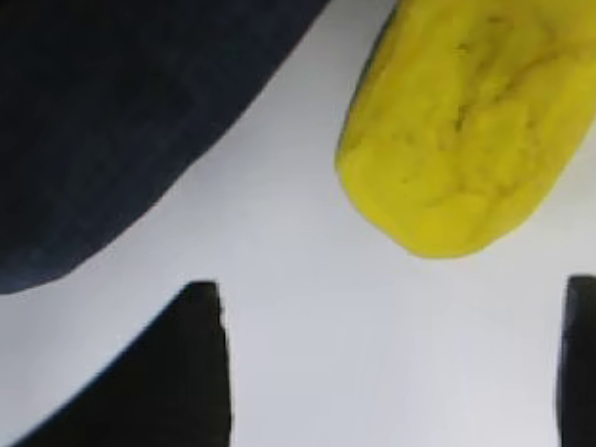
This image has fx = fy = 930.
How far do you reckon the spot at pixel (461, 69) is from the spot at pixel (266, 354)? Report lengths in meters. around 0.15 meters
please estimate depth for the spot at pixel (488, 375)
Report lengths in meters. around 0.25 meters
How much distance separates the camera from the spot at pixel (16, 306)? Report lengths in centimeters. around 35 centimeters
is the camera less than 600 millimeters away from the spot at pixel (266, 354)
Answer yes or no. yes
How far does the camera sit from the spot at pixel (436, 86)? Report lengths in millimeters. around 193 millimeters
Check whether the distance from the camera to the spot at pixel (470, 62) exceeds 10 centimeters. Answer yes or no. yes
